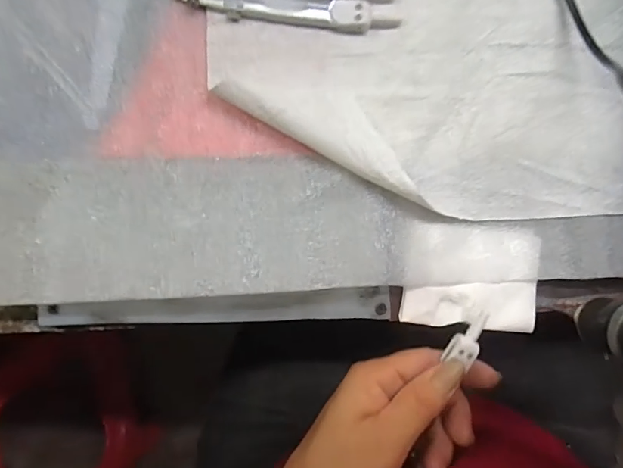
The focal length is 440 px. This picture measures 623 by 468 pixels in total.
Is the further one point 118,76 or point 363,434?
point 118,76

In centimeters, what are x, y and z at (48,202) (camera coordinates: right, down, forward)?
(-14.6, -1.7, 25.0)

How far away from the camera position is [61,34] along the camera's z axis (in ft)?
0.840

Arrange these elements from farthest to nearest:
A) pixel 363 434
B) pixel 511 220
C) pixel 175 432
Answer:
1. pixel 175 432
2. pixel 511 220
3. pixel 363 434

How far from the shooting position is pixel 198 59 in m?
0.260

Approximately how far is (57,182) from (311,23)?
170mm

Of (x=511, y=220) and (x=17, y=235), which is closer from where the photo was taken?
(x=17, y=235)

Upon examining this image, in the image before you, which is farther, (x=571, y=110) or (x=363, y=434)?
(x=571, y=110)

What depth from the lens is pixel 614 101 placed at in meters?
0.273

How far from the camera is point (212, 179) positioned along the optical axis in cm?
25.3

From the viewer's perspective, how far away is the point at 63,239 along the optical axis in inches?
9.67

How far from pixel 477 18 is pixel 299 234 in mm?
174

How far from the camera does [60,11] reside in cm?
25.5

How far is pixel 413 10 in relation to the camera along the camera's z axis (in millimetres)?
265

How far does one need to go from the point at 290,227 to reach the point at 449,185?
0.338 feet

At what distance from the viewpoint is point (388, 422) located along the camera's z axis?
22.9 centimetres

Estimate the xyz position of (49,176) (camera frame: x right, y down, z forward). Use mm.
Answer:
(-146, -32, 252)

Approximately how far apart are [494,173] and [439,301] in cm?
8.8

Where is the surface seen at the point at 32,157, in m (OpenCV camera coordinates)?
(-0.156, -0.043, 0.254)

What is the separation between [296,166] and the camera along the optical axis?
0.847ft

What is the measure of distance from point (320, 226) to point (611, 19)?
23.7cm

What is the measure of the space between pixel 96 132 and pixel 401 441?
0.241 metres

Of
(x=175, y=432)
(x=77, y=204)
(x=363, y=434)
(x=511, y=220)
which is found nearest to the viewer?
(x=363, y=434)
